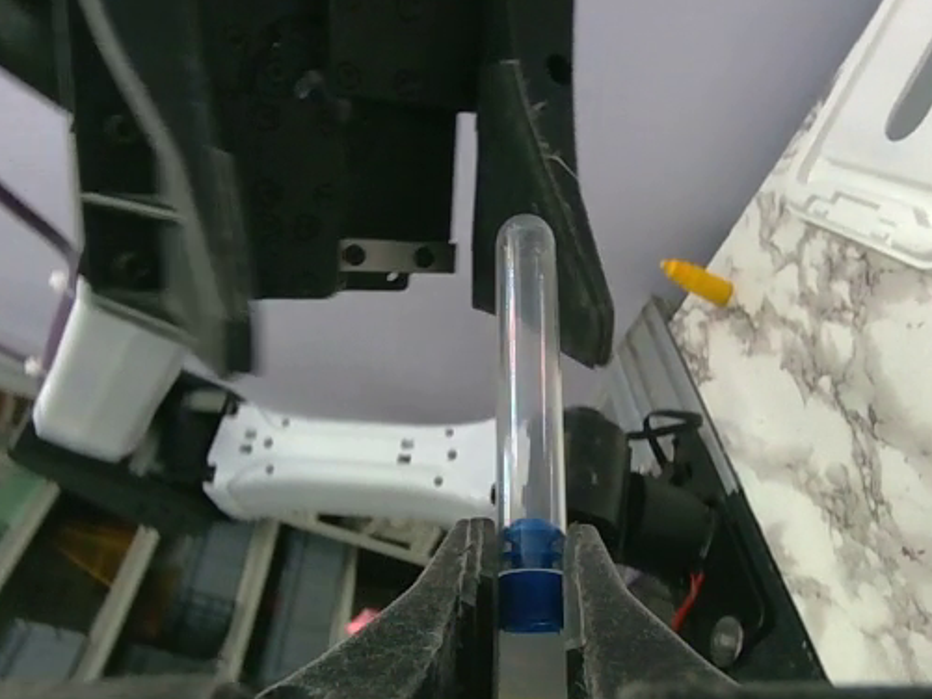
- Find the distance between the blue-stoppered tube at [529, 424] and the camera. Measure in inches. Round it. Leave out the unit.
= 6
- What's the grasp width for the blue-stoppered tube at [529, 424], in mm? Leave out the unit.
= 12
